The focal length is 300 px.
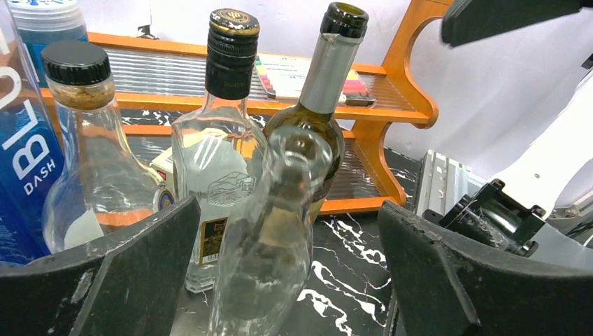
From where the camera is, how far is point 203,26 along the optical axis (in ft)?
2.33

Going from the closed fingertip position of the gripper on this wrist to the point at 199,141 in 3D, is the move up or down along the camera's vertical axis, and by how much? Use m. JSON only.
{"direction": "up", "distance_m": 0.037}

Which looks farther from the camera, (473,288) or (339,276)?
(339,276)

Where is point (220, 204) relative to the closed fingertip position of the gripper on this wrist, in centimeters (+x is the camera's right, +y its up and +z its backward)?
(-5.2, -0.8, -8.3)

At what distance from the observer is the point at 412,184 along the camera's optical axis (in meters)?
0.57

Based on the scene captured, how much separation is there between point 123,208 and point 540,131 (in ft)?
2.18

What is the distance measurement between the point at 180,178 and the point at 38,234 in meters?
0.11

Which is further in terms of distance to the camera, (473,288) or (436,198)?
(436,198)

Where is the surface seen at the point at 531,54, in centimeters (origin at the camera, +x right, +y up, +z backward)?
(38.9, 18.8, -48.3)

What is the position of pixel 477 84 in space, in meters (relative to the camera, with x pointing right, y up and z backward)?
(0.336, 0.155, -0.537)

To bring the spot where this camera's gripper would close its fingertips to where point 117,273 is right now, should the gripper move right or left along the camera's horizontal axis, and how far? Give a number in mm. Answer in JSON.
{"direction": "left", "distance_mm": 45}

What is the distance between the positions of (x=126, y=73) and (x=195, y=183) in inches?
7.78

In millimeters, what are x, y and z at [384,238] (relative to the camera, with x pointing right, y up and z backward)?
(44, -32, -144)

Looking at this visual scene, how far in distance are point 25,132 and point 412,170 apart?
0.58m

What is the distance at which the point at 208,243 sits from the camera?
26.2cm

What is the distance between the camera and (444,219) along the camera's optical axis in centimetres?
37.7

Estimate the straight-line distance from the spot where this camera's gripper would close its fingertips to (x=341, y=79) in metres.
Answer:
0.11

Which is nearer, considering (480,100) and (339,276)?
(339,276)

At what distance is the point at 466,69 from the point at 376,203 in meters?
0.30

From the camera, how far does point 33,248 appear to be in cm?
22.5

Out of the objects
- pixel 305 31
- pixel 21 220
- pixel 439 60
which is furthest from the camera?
pixel 305 31

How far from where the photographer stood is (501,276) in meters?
0.06

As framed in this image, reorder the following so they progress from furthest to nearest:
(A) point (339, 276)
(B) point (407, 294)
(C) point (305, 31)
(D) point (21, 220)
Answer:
(C) point (305, 31)
(A) point (339, 276)
(D) point (21, 220)
(B) point (407, 294)

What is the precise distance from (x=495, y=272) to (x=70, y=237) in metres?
0.23

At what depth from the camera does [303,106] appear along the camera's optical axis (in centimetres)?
22.7

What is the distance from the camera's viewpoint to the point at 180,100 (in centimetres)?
30.1

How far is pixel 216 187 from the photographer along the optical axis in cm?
21.8
